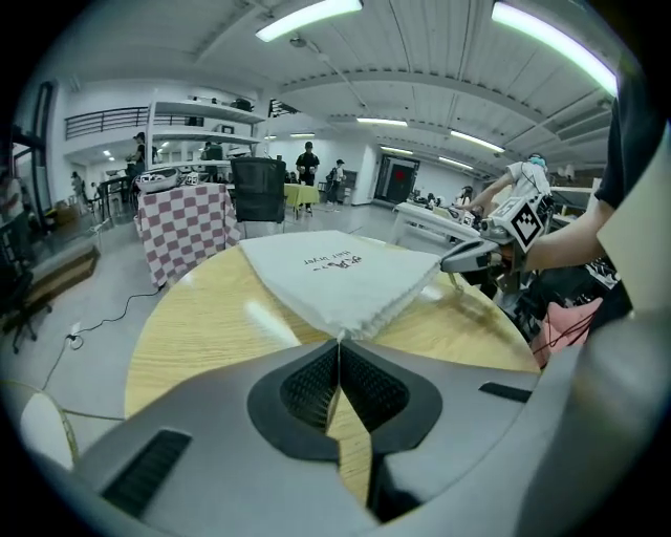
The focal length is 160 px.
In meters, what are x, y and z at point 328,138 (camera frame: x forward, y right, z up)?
(4.818, -0.268, 4.516)

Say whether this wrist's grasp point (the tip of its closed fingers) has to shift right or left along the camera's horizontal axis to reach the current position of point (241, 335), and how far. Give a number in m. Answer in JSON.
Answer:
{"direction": "left", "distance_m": 0.102}

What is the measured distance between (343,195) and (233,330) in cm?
585.2

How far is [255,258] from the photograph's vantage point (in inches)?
8.53

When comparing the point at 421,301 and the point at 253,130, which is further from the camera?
the point at 253,130

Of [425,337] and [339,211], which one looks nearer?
[425,337]

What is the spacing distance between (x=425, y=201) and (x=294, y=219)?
3.806 m

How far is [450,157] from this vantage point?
4130mm

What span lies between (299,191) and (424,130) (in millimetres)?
3670

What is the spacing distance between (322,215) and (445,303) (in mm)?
3723

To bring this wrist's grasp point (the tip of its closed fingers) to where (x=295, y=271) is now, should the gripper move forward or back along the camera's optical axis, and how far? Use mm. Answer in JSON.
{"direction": "forward", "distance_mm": 81}

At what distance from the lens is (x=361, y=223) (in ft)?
11.925

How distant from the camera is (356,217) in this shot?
4.082 metres

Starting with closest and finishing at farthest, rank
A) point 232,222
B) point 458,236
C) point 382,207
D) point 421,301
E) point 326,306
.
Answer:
point 326,306
point 421,301
point 458,236
point 232,222
point 382,207

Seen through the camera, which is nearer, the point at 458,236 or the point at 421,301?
the point at 421,301

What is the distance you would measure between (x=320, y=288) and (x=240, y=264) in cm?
15.1

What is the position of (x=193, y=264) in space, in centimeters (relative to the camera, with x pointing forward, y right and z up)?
(98.2, -109.9, -0.1)

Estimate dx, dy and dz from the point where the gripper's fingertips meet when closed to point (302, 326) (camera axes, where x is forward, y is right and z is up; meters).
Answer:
(0.044, -0.042, -0.010)

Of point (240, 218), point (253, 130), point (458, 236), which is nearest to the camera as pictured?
point (458, 236)

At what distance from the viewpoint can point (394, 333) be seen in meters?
0.182

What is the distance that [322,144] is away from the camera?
4.969 metres

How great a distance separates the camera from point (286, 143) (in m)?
5.204

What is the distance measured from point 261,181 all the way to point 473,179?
6764 millimetres

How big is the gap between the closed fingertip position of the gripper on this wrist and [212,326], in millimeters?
139

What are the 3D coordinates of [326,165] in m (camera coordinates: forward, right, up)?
(5.237, -0.349, 3.638)

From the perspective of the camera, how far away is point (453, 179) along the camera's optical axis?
4.575 metres

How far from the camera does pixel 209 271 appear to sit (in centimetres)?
20.3
